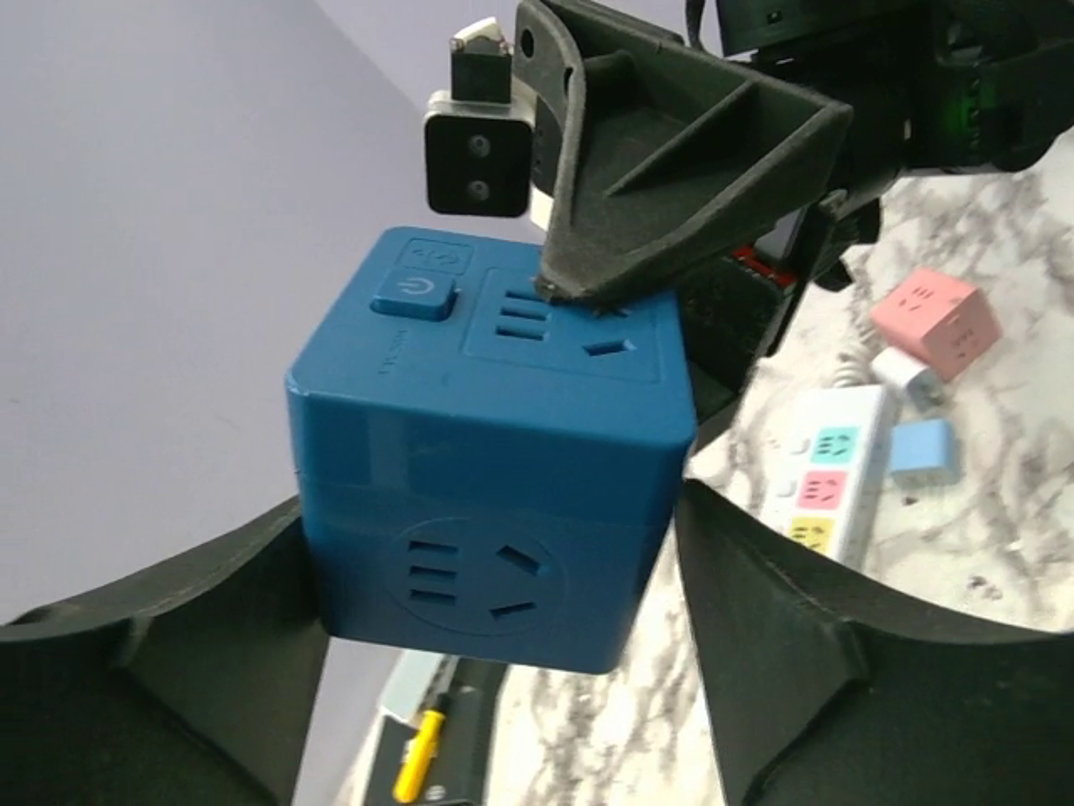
If the pink plug block at pixel <933, 318> were pushed straight away from the blue cube adapter at pixel <494, 437>, which way would it move from the camera's view, right or left?
Answer: right
In image coordinates where x increases rightward, what sign, negative or positive, does the horizontal displacement from the blue cube adapter at pixel <494, 437> to the pink plug block at pixel <933, 318> have?
Answer: positive
Is the white power strip at pixel <823, 496> lost if only the left half of the frame is kept?
Answer: yes
Is the pixel column number of the white power strip at pixel <823, 496> higher than that of the image's centre column?
Answer: yes
To stretch a string straight from the camera to one object, which needs the longer string, the white power strip at pixel <823, 496> or the blue cube adapter at pixel <494, 437>?
Answer: the white power strip
